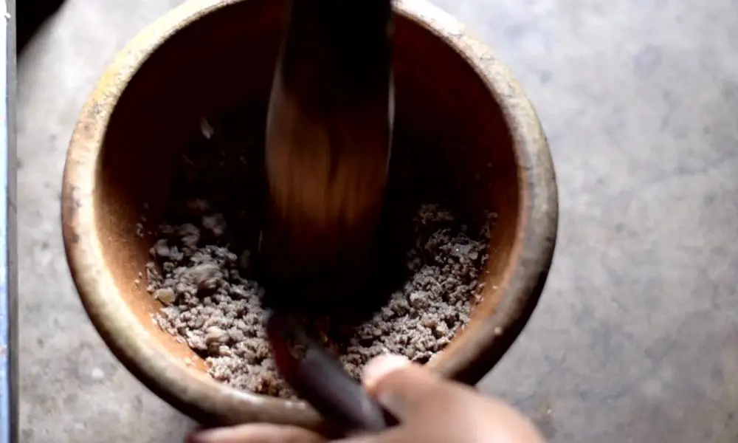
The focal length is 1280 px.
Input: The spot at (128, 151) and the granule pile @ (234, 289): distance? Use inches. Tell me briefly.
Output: They're about 2.5 inches apart.
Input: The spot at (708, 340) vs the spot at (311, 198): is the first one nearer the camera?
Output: No
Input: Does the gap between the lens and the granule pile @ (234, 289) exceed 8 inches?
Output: Yes
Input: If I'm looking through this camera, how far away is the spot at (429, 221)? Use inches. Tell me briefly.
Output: Its depth is about 18.4 inches.
